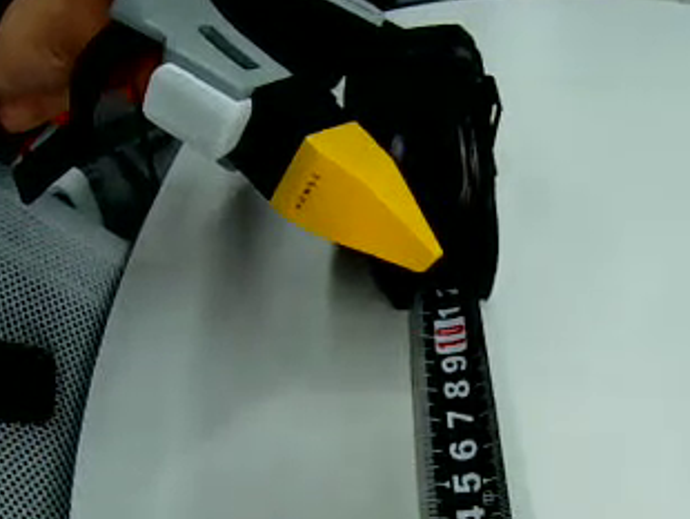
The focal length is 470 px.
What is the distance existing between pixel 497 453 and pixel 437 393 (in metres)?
0.024

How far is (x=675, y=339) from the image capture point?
5.03 inches

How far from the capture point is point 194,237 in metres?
0.254

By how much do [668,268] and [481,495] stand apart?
11.2 centimetres

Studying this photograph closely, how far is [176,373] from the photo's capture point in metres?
0.192

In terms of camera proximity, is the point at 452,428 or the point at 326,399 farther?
the point at 326,399

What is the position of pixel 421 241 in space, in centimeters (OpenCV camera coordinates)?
(2.1, -0.5, 13.2)

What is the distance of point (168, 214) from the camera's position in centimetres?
28.2

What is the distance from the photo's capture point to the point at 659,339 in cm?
13.0

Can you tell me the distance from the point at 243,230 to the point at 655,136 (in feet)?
0.682

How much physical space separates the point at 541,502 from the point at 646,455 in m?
0.036

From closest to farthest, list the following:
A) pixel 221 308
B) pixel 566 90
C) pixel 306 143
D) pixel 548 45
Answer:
pixel 306 143 → pixel 221 308 → pixel 566 90 → pixel 548 45

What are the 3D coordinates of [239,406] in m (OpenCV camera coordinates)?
(-0.041, 0.052, 0.169)

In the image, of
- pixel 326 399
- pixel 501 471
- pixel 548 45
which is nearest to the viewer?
pixel 501 471

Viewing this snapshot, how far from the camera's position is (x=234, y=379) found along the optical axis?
0.583 feet

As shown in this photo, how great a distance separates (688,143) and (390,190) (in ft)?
0.535

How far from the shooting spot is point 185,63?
0.127 metres

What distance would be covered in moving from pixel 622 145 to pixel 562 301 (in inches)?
3.88

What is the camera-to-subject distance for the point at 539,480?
116 mm

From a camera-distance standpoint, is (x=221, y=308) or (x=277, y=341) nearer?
(x=277, y=341)

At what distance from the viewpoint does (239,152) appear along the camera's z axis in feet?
0.453

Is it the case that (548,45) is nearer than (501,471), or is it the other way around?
(501,471)

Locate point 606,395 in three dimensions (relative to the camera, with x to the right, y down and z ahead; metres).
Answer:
(0.080, 0.040, 0.125)
